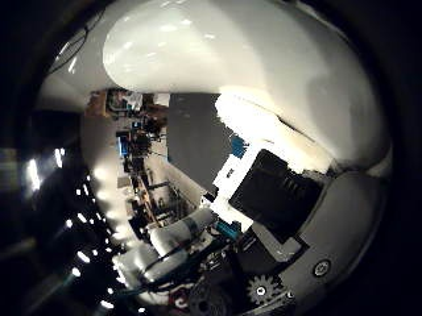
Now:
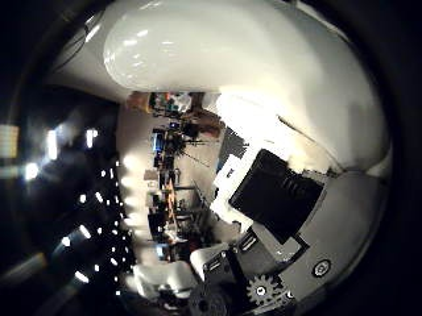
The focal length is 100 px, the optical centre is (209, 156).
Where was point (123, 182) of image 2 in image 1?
[99, 196]
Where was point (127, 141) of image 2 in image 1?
[93, 151]
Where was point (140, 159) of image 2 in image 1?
[109, 167]
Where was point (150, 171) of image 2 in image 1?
[124, 178]
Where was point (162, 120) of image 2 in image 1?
[123, 121]
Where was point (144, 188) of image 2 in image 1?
[121, 196]
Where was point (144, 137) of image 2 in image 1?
[109, 143]
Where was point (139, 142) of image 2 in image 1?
[104, 150]
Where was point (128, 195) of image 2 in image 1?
[108, 208]
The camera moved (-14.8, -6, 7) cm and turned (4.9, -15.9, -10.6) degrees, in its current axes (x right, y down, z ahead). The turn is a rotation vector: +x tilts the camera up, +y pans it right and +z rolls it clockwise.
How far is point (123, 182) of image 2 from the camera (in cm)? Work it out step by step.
In image 1: (99, 196)
Lens distortion: too large to triangulate
Depth by eye ≈ 487.6 cm
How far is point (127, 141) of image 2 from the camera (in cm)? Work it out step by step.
In image 1: (93, 151)
Lens distortion: too large to triangulate
Depth by eye ≈ 478.4 cm
